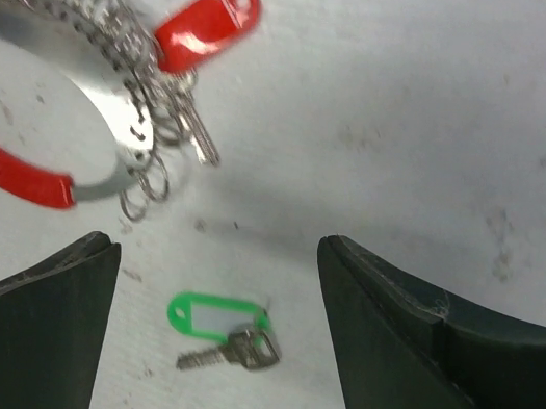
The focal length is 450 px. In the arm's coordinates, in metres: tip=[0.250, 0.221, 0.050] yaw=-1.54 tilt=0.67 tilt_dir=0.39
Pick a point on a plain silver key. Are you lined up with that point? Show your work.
Plain silver key: at (251, 352)
Where the gripper would land if lowered straight down: (246, 201)
Gap right in the picture ~ 0.004 m
Gap up in the picture ~ -0.073 m
Picture right, in the arm's axes = (cos(yaw), sin(yaw)) = (cos(-1.54), sin(-1.54)) = (0.031, -1.000)
Picture up, in the arm's axes = (-sin(yaw), cos(yaw)) = (1.000, 0.031)
Move = gap right * picture right + gap up * picture up = 0.004 * (0.031, -1.000) + (-0.073) * (1.000, 0.031) = (-0.073, -0.006) m
Target = tip + move = (0.250, 0.221) + (-0.073, -0.006) = (0.177, 0.215) m
Distance to move = sqrt((-0.073)**2 + (-0.006)**2) = 0.073 m
Lined up (within 0.02 m)? 0.073 >= 0.02, so no
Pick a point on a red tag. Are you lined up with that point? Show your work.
Red tag: at (219, 17)
Where the gripper would land if lowered straight down: (246, 201)
Gap right in the picture ~ -0.012 m
Gap up in the picture ~ 0.074 m
Picture right, in the arm's axes = (cos(yaw), sin(yaw)) = (cos(-1.54), sin(-1.54)) = (0.031, -1.000)
Picture up, in the arm's axes = (-sin(yaw), cos(yaw)) = (1.000, 0.031)
Move = gap right * picture right + gap up * picture up = -0.012 * (0.031, -1.000) + 0.074 * (1.000, 0.031) = (0.074, 0.014) m
Target = tip + move = (0.250, 0.221) + (0.074, 0.014) = (0.324, 0.235) m
Distance to move = sqrt(0.074**2 + 0.014**2) = 0.075 m
Lined up (within 0.02 m)? 0.075 >= 0.02, so no
